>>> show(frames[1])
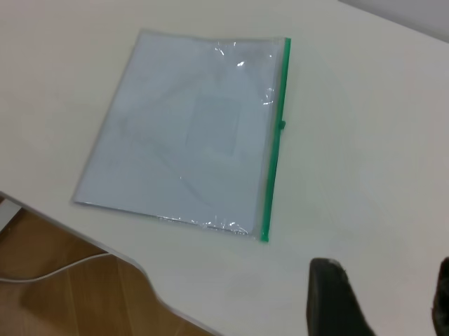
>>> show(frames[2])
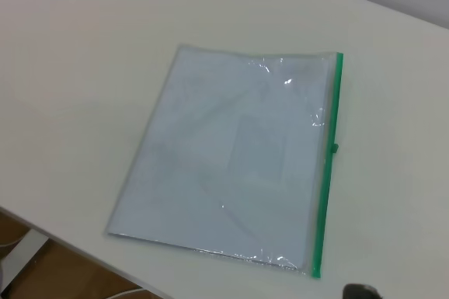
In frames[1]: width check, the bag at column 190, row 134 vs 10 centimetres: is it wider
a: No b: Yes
b: Yes

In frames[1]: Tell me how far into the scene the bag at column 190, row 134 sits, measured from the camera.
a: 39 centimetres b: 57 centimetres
b: 57 centimetres

